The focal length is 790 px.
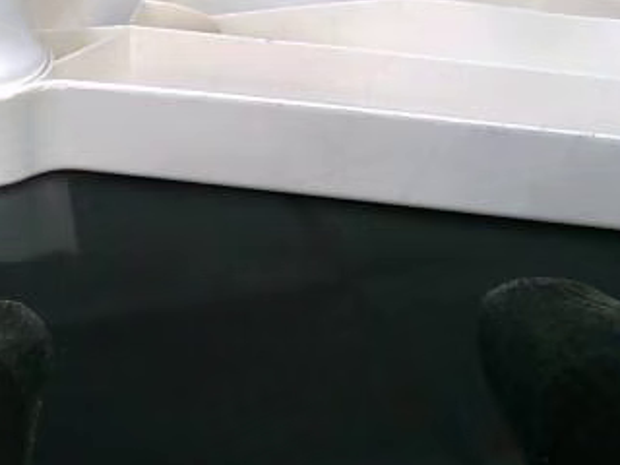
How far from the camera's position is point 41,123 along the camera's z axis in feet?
0.77

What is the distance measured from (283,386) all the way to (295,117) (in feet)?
0.29

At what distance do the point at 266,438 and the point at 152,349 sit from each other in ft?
0.12

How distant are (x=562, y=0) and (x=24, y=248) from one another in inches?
12.10

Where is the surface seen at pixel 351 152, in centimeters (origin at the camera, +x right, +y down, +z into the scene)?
(1.3, -2.5, 25.0)

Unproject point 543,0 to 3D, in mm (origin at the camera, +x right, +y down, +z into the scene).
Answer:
(114, -115, 407)

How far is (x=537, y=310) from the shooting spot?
9.5cm

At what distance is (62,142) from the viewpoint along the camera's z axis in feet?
0.79

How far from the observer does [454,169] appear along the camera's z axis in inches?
9.94

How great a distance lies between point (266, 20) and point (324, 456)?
194mm

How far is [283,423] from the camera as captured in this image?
7.39 inches

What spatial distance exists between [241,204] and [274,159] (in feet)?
0.06

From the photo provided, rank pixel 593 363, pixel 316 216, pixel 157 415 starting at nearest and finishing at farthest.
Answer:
pixel 593 363
pixel 157 415
pixel 316 216

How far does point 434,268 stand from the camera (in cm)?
24.0

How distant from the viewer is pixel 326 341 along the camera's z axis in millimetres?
210

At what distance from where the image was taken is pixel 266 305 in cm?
21.6

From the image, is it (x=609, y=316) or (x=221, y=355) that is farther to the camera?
(x=221, y=355)

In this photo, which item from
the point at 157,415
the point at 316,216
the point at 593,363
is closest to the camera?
the point at 593,363

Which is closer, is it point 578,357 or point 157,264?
point 578,357

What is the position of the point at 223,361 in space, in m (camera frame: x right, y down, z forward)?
(-0.022, 0.032, 0.198)

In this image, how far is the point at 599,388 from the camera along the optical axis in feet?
0.26

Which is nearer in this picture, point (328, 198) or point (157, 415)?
point (157, 415)

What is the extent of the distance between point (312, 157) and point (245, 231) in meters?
0.03
